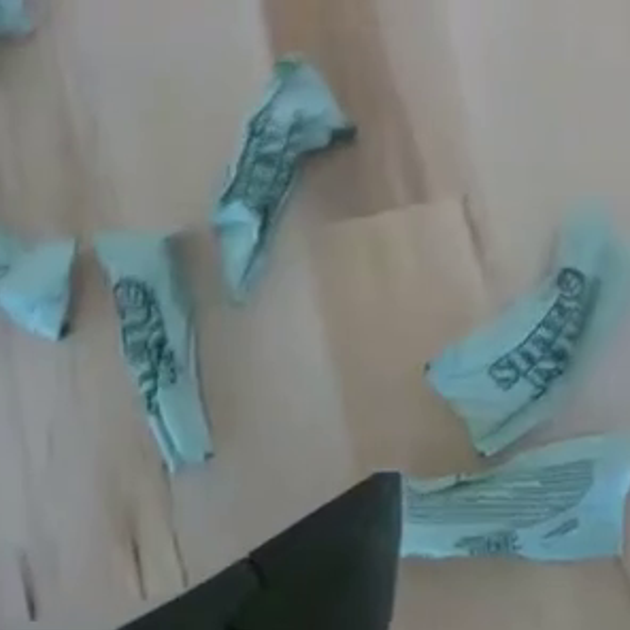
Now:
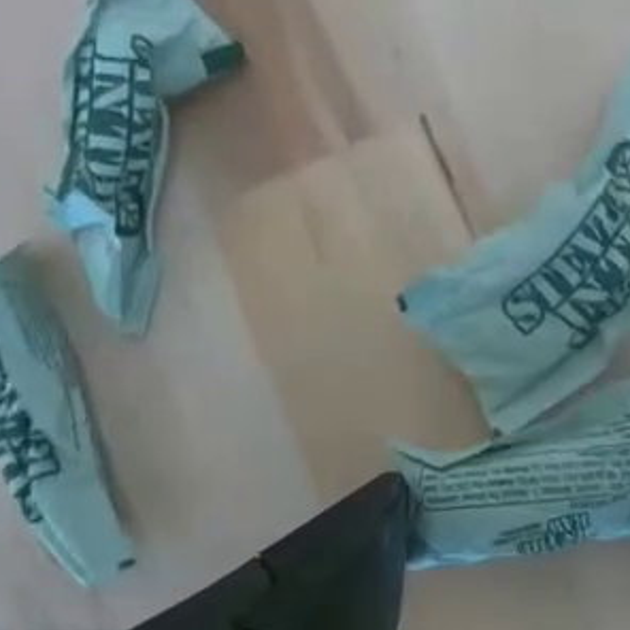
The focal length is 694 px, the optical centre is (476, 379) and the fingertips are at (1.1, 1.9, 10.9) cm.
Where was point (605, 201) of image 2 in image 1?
[557, 307]
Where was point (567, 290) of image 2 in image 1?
[532, 362]
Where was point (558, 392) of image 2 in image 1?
[522, 427]
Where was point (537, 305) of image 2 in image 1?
[512, 371]
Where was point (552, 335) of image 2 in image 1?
[520, 390]
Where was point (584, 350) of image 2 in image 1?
[539, 399]
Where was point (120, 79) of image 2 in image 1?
[280, 139]
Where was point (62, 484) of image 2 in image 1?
[176, 391]
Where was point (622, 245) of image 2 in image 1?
[566, 334]
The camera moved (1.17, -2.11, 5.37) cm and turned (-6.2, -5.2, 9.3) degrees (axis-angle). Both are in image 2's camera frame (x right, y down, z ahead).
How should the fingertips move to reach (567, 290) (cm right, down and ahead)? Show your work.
Match in image 1: (532, 362)
Lens distortion: small
Without the rotation = (532, 362) rotated by (6.2, 5.2, -9.3) degrees = (587, 272)
Shift in x = 587 - 567 = 20 px
Pixels from centre = 587 - 476 = 111 px
Depth = (focal length * move right - pixels from centre * move ahead) / shift = (694 * 1.17 - 111 * 5.37) / 20 = (811.98 - 596.07) / 20 = 215.91 / 20 = 10.8 cm
Right of the camera = (x - centre x) * depth / focal length = (567 - 476) * 10.8 / 694 = 1.4 cm
Down from the camera = (y - centre y) * depth / focal length = (290 - 379) * 10.8 / 694 = -1.4 cm
Offset = (right, down, depth) - fingertips = (1.4, -1.4, 10.8) - (1.1, 1.9, 10.9) = (0.3, -3.3, -0.1) cm
Would the fingertips close on that exact spot? no
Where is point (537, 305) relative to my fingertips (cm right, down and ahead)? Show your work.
Match in image 1: (512, 371)
Lens distortion: small
Without the rotation = (512, 371) rotated by (6.2, 5.2, -9.3) degrees = (568, 284)
Shift in x = 568 - 537 = 31 px
Pixels from centre = 568 - 476 = 92 px
Depth = (focal length * move right - pixels from centre * move ahead) / shift = (694 * 1.17 - 92 * 5.37) / 31 = (811.98 - 494.04) / 31 = 317.94 / 31 = 10.3 cm
Right of the camera = (x - centre x) * depth / focal length = (537 - 476) * 10.3 / 694 = 0.9 cm
Down from the camera = (y - centre y) * depth / focal length = (305 - 379) * 10.3 / 694 = -1.1 cm
Offset = (right, down, depth) - fingertips = (0.9, -1.1, 10.3) - (1.1, 1.9, 10.9) = (-0.2, -3.0, -0.6) cm
Would the fingertips close on that exact spot? no
